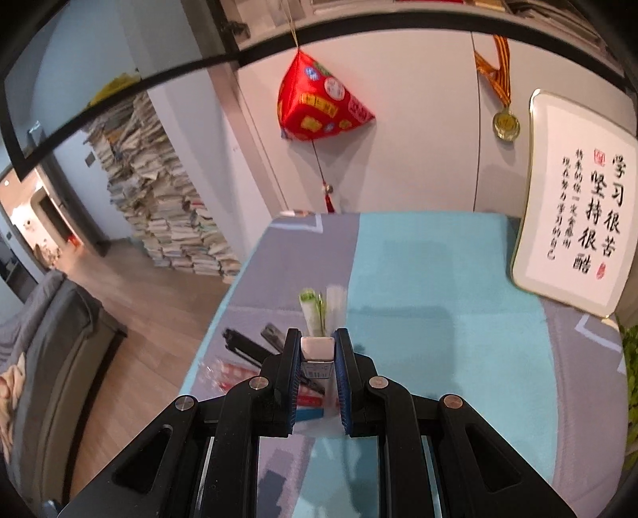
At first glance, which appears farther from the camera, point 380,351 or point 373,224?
point 373,224

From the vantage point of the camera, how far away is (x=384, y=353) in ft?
0.759

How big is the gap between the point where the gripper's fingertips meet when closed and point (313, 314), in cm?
1.6

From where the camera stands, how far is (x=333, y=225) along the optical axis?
389mm

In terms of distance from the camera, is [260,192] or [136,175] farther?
[136,175]

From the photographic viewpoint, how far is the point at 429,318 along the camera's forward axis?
0.242 metres

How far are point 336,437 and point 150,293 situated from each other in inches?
60.81

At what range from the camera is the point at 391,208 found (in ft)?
1.953

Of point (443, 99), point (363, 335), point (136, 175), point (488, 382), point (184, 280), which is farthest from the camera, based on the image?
point (184, 280)

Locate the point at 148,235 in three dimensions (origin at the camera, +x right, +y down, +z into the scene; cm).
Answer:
(-98.1, -21.5, 117.5)

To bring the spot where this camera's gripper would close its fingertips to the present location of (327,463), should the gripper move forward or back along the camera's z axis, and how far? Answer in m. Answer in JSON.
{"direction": "forward", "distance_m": 0.042}

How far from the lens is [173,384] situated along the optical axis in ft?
2.720

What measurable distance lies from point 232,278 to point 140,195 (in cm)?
62.6

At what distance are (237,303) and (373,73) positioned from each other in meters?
0.483

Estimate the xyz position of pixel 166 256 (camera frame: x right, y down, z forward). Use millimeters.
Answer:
(-908, -96, 1280)

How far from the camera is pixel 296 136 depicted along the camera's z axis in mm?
403

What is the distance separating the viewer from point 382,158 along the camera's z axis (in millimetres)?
498

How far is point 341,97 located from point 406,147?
187mm

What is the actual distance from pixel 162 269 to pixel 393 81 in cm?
163.0

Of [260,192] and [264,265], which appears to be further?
[260,192]

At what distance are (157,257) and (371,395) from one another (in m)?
1.649

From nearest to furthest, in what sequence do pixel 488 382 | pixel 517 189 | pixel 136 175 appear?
pixel 488 382, pixel 517 189, pixel 136 175

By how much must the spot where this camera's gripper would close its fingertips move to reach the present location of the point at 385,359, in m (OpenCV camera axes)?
(0.067, 0.050, 0.098)

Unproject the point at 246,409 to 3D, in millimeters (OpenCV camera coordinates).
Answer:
(-22, 42, 65)

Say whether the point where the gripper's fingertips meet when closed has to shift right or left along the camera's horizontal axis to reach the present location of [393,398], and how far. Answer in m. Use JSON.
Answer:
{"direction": "right", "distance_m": 0.024}

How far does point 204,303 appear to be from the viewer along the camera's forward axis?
1102 millimetres

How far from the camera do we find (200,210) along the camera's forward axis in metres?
0.870
